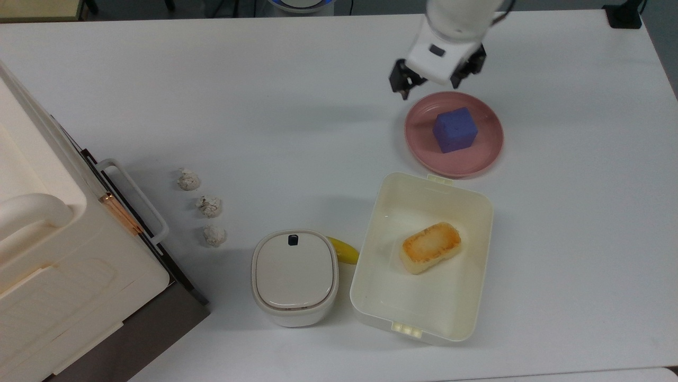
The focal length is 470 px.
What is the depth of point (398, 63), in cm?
74.3
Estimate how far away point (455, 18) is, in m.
0.584
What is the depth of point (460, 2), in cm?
55.4
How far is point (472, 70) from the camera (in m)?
0.789
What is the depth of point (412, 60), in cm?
63.7
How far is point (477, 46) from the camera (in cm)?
65.6
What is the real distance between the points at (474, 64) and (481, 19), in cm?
18.5
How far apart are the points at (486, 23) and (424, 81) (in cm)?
17.3
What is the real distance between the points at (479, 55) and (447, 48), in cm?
14.0
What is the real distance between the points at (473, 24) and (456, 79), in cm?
22.8
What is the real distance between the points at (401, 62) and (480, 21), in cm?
16.7
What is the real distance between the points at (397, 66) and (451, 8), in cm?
18.3
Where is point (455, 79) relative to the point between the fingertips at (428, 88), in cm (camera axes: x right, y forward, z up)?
4.3, -2.0, 1.2
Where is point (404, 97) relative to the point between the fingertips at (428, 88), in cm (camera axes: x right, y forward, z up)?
-4.4, -1.3, -1.9
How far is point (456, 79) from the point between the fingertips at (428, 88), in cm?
5.1
